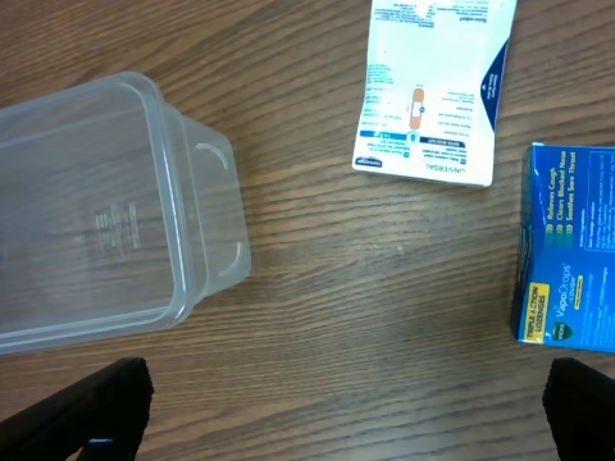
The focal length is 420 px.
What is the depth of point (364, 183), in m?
0.283
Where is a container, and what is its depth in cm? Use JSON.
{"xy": [91, 226], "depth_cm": 33.6}
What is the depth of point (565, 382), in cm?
8.6
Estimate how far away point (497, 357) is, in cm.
26.5
